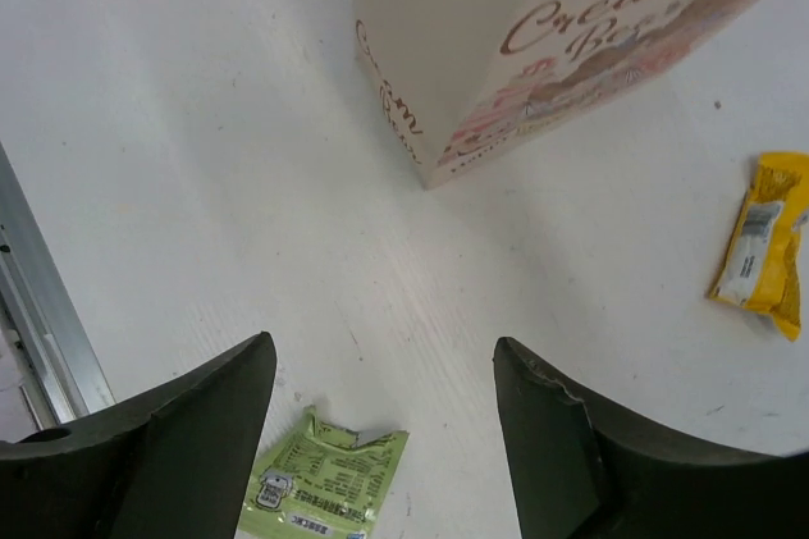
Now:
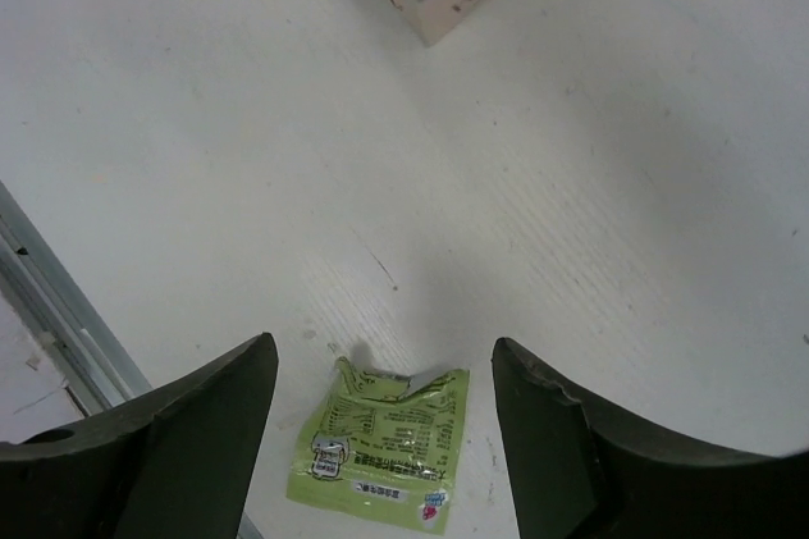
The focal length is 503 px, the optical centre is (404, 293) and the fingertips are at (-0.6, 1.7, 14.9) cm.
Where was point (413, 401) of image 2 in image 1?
[362, 450]
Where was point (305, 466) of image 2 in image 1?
[251, 496]
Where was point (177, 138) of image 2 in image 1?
[207, 198]
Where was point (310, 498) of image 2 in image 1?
[247, 525]
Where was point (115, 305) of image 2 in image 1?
[96, 320]
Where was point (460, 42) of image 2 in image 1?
[448, 194]
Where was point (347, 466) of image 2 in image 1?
[287, 500]
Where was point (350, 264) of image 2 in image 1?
[329, 332]
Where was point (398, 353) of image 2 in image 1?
[351, 411]
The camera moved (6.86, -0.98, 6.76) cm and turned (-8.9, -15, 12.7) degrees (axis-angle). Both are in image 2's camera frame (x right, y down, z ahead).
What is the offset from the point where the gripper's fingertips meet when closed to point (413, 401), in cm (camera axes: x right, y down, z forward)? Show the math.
In image 1: (362, 450)
Lens distortion: small
Without the rotation = (362, 450) rotated by (8.9, 15, -12.7) degrees = (520, 361)
Shift in x = 520 - 413 = 107 px
Pixels from centre = 520 - 404 = 116 px
Depth = (focal length × move right - pixels from centre × move ahead) / shift = (503 × 6.86 - 116 × 6.76) / 107 = (3450.58 - 784.16) / 107 = 2666.42 / 107 = 24.9 cm
Right of the camera = (x - centre x) × depth / focal length = (413 - 404) × 24.9 / 503 = 0.4 cm
Down from the camera = (y - centre y) × depth / focal length = (401 - 293) × 24.9 / 503 = 5.3 cm
From the fingertips = (right, down, depth) - fingertips = (0.4, 5.3, 24.9) - (-0.6, 1.7, 14.9) = (1.0, 3.6, 10.0) cm
Is that point where the fingertips would close? no
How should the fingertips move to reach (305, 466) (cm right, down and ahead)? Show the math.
In image 1: (251, 496)
Lens distortion: small
Without the rotation = (251, 496) rotated by (8.9, 15, -12.7) degrees = (426, 417)
Shift in x = 426 - 305 = 121 px
Pixels from centre = 426 - 404 = 22 px
Depth = (focal length × move right - pixels from centre × move ahead) / shift = (503 × 6.86 - 22 × 6.76) / 121 = (3450.58 - 148.72) / 121 = 3301.86 / 121 = 27.3 cm
Right of the camera = (x - centre x) × depth / focal length = (305 - 404) × 27.3 / 503 = -5.4 cm
Down from the camera = (y - centre y) × depth / focal length = (466 - 293) × 27.3 / 503 = 9.4 cm
From the fingertips = (right, down, depth) - fingertips = (-5.4, 9.4, 27.3) - (-0.6, 1.7, 14.9) = (-4.8, 7.7, 12.4) cm
Is that point where the fingertips would close? no
